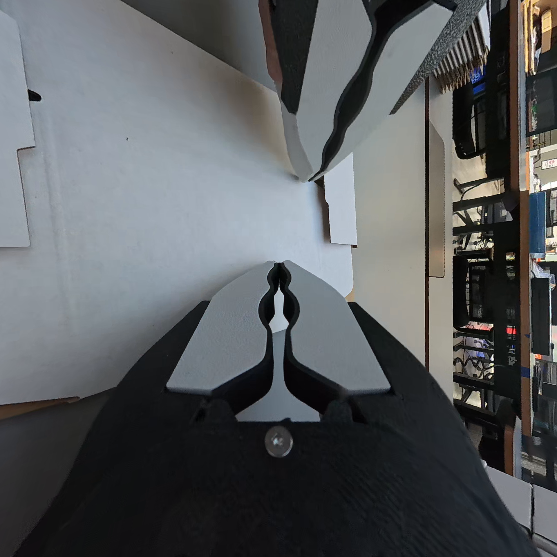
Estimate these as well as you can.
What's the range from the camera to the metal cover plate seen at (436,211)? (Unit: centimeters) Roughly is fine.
40
